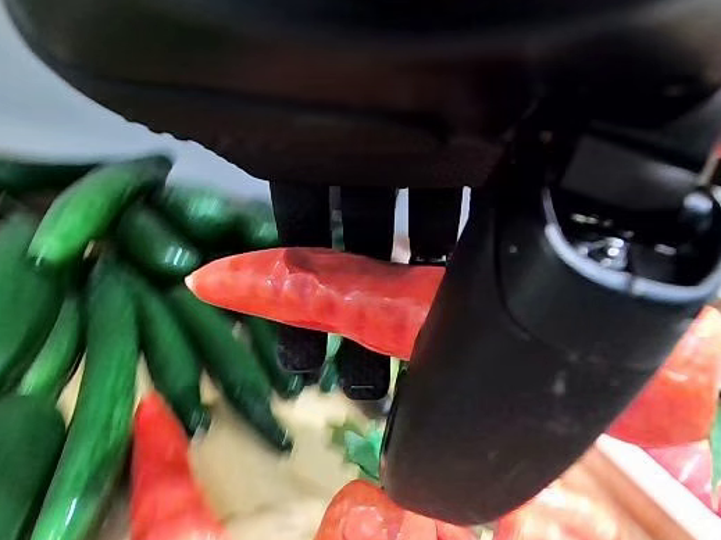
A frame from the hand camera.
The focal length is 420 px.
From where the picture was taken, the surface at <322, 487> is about 23.2 cm away.
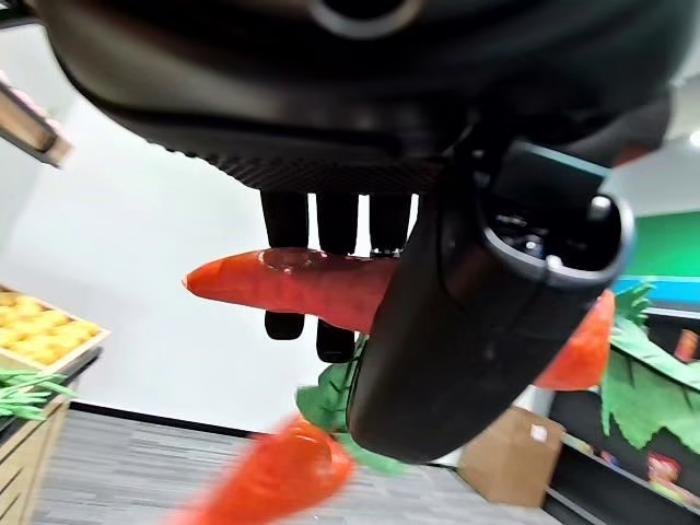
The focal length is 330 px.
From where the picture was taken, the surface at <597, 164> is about 5.4 cm away.
